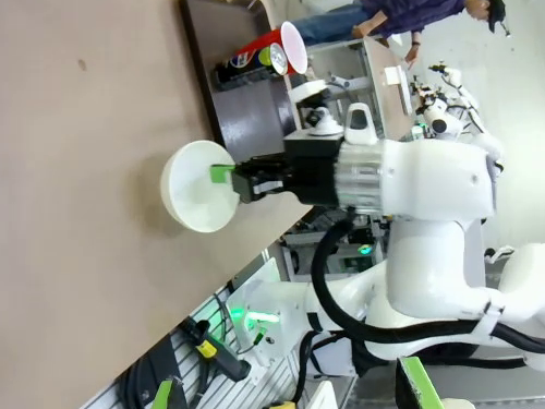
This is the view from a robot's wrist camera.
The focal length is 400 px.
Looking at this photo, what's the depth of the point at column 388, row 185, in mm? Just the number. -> 369
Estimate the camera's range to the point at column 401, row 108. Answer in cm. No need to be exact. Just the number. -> 242
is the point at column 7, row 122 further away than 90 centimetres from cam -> no
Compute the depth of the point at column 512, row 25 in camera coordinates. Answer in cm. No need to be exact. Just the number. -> 347
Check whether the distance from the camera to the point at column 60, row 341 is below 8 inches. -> no
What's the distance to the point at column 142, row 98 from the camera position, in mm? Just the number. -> 559
